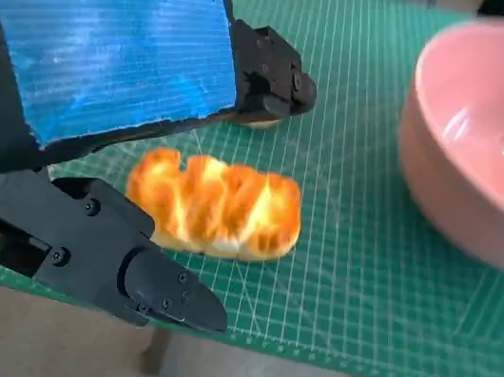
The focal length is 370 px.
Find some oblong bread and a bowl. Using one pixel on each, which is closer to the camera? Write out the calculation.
Oblong bread: pixel (213, 203), depth ~ 20.6 cm
Bowl: pixel (484, 138), depth ~ 31.3 cm
Compare the depths: 20.6 < 31.3
Closer: oblong bread
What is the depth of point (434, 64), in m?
0.266
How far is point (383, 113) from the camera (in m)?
0.333
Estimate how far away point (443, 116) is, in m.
0.302
